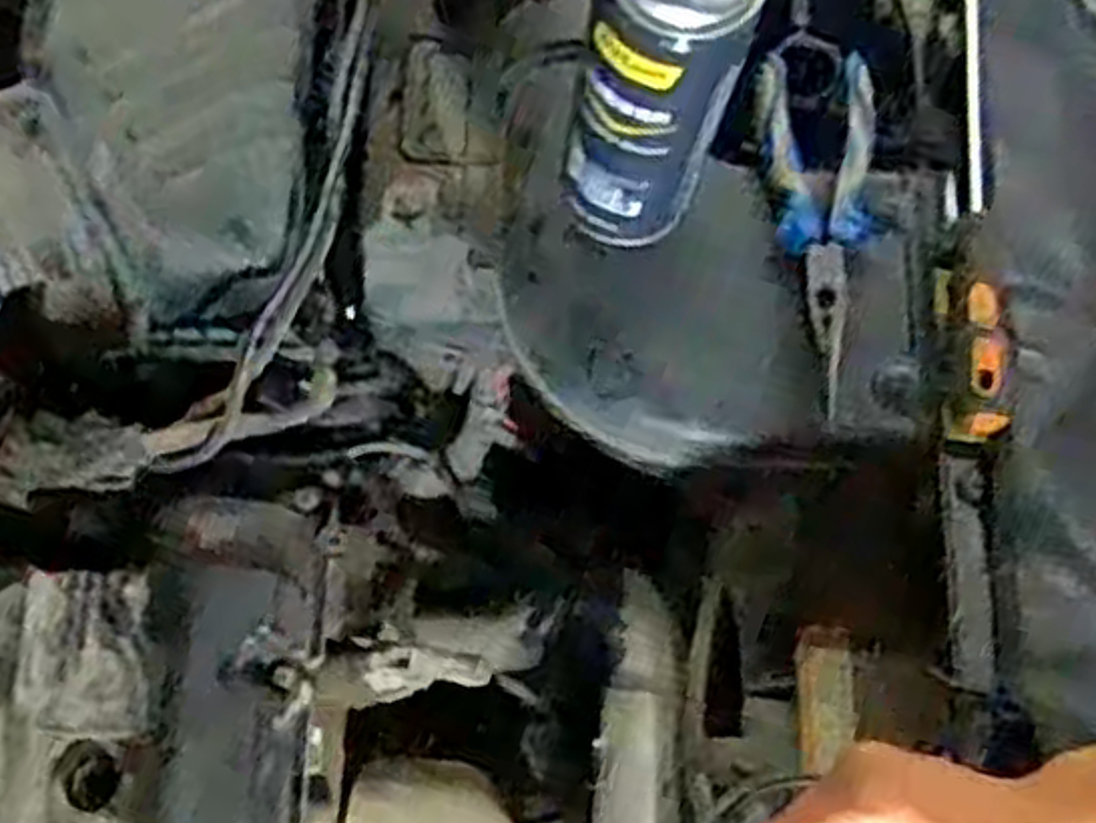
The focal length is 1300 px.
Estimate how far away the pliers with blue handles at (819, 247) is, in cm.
63.7
